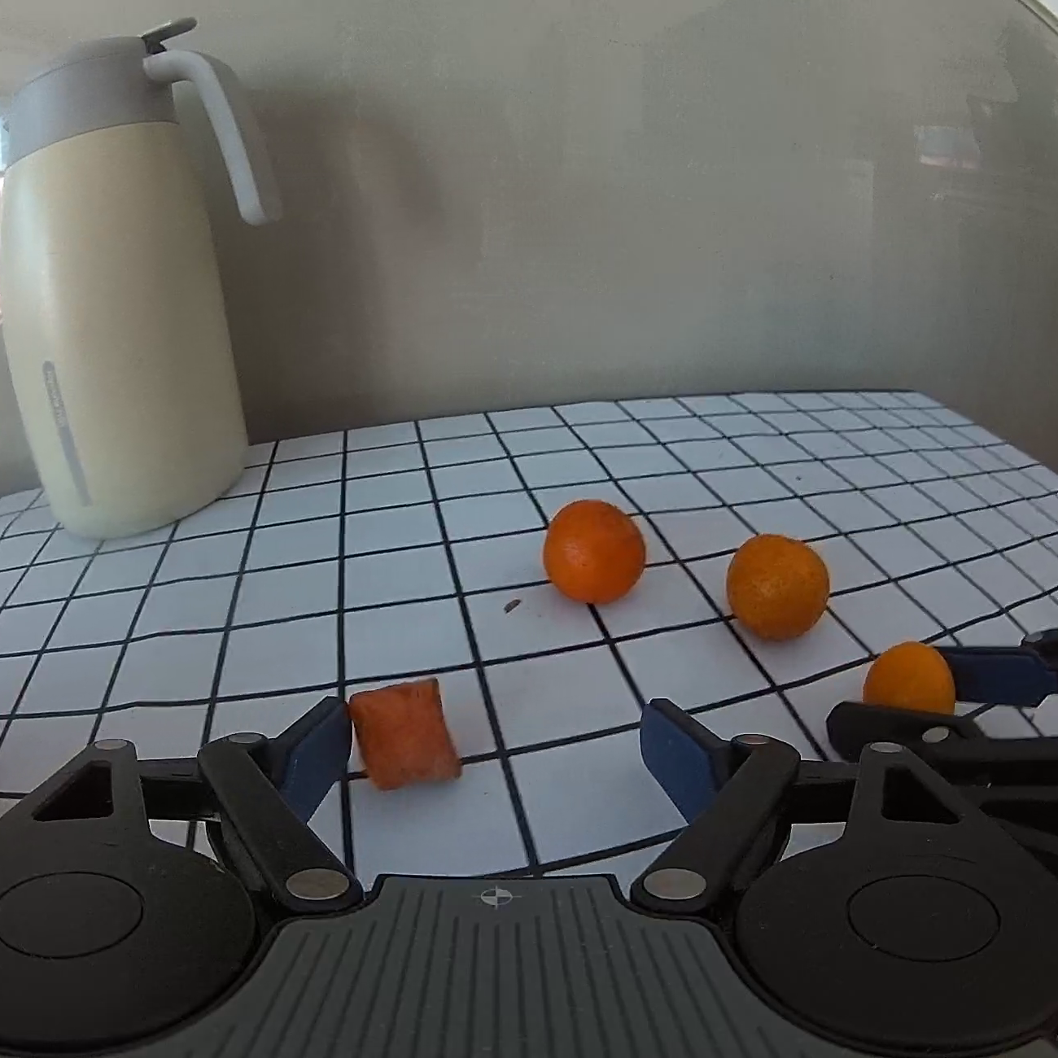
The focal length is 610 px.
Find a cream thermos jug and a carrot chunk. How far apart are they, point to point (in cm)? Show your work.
Cream thermos jug: pixel (111, 288), depth ≈ 23.0 cm
Carrot chunk: pixel (404, 740), depth ≈ 15.5 cm
Difference in the image plane ≈ 24.2 cm
Depth difference = 23.0 − 15.5 = 7.5 cm
Total distance = √(difference in the image plane² + depth difference²) = √(24.2² + 7.5²) = 25.3 cm
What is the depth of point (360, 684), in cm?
20.3
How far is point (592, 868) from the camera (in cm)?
14.3
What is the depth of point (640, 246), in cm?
40.3
